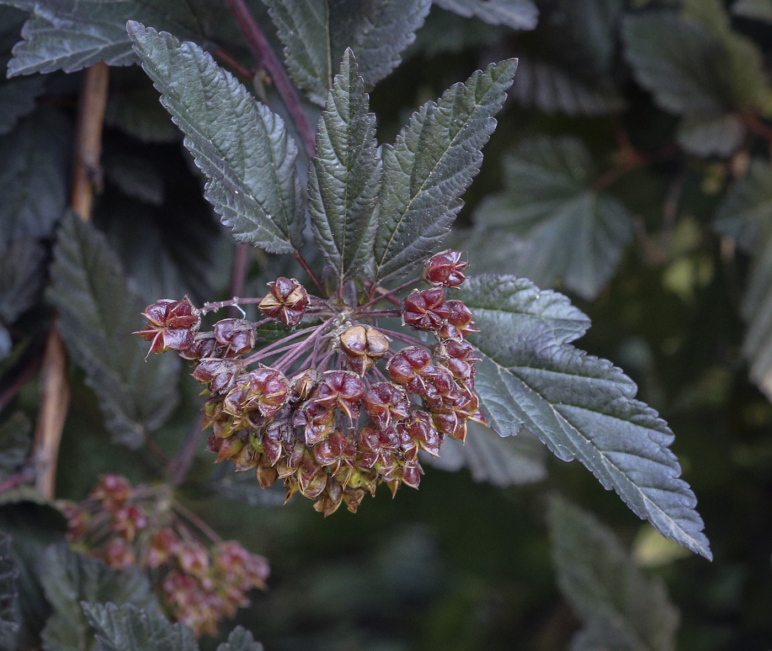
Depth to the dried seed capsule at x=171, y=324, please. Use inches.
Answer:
5.3 inches
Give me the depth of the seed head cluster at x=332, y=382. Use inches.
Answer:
5.1 inches
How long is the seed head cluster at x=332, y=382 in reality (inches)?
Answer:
1.6 inches
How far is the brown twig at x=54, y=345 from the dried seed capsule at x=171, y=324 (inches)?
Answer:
2.8 inches
